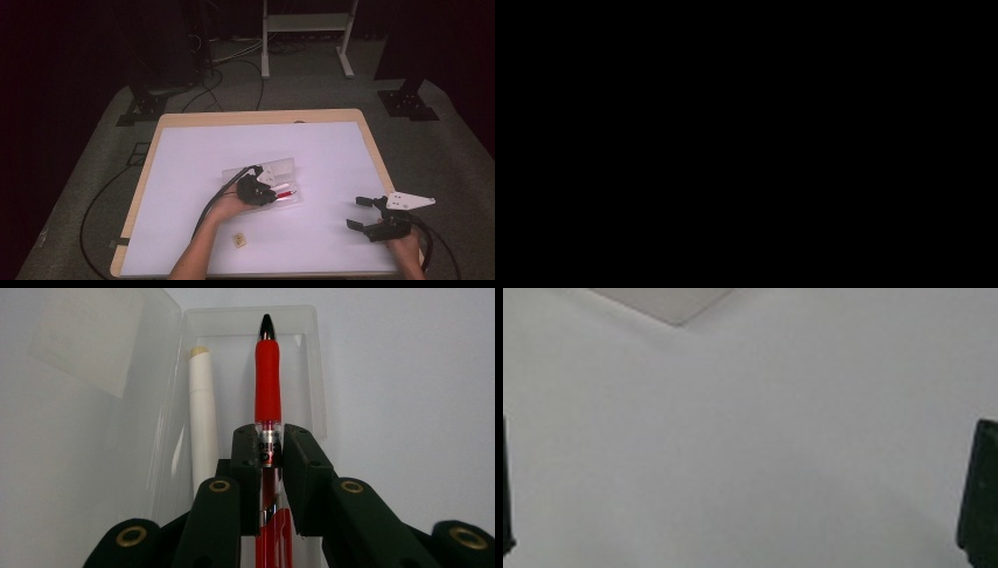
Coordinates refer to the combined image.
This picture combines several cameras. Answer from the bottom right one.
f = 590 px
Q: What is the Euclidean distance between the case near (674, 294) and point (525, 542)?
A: Approximately 106 millimeters.
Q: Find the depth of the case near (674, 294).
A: Approximately 215 millimeters.
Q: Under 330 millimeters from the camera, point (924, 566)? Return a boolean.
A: True
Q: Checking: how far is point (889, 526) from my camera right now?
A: Approximately 154 millimeters.
